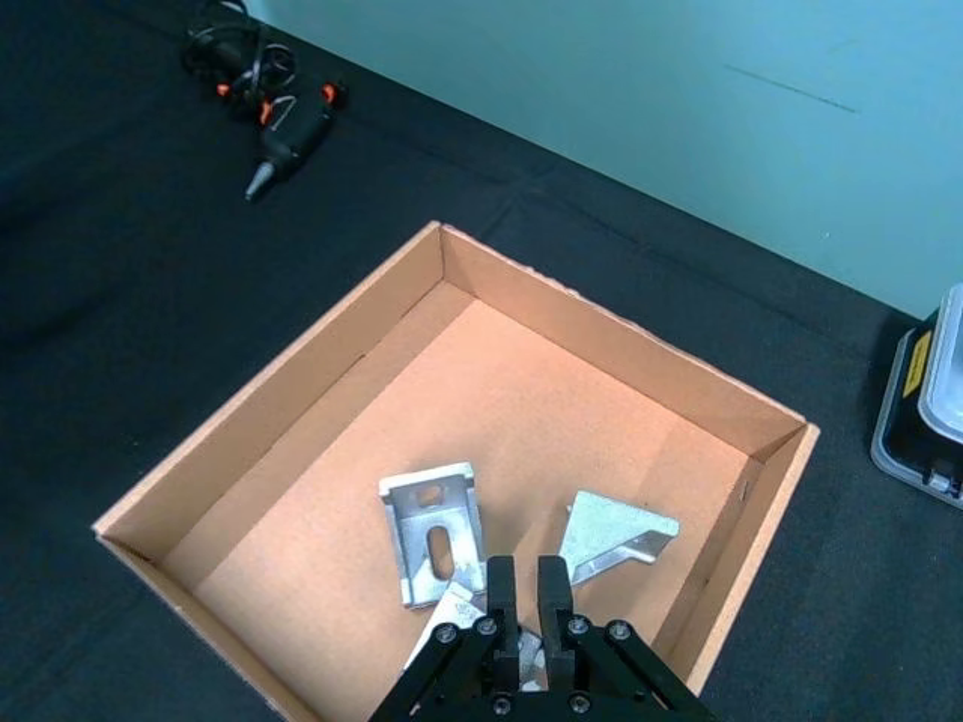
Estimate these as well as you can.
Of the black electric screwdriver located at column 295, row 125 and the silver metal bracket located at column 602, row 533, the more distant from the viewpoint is the black electric screwdriver.
